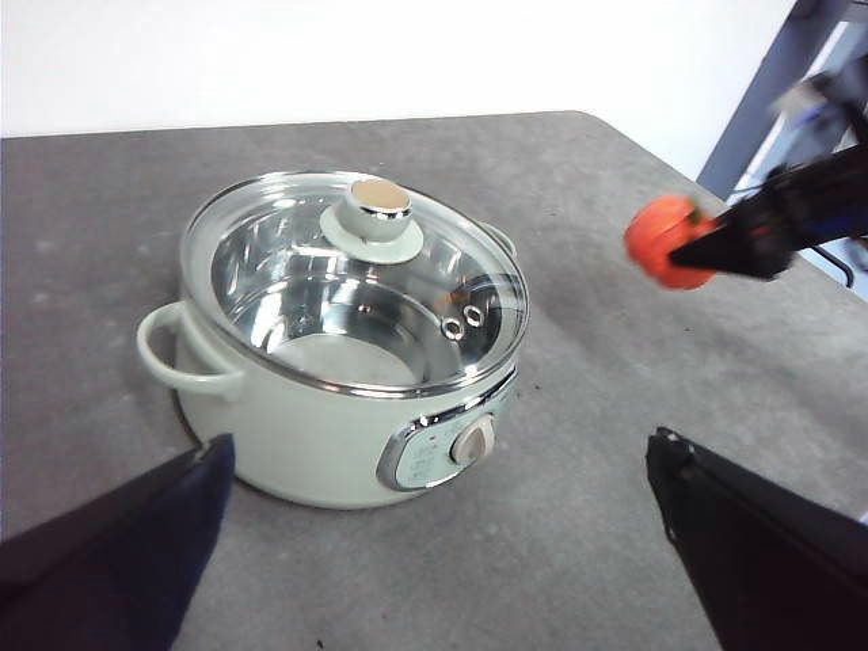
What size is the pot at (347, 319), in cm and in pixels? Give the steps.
Actual span ~ 23.3 cm
Edges: (180, 265), (504, 418)
Apparent span = sqrt((504 - 180)**2 + (418 - 265)**2) = 358 px
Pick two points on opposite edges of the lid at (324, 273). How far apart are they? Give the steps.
Actual span ~ 23.5 cm
Edges: (190, 226), (517, 342)
Apparent span = sqrt((517 - 190)**2 + (342 - 226)**2) = 347 px
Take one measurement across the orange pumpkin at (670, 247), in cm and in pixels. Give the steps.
Actual span ~ 6.8 cm
Edges: (647, 274), (702, 213)
Apparent span = sqrt((702 - 647)**2 + (274 - 213)**2) = 82 px
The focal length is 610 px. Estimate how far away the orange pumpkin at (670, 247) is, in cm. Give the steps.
Distance from the camera = focal length * actual span / apparent span = 610 * 6.8 / 82 = 50.6 cm
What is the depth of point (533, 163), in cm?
96.6
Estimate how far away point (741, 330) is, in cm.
74.6
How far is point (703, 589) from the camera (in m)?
0.112
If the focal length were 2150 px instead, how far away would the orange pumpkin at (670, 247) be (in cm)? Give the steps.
Distance from the camera = focal length * actual span / apparent span = 2150 * 6.8 / 82 = 178.3 cm
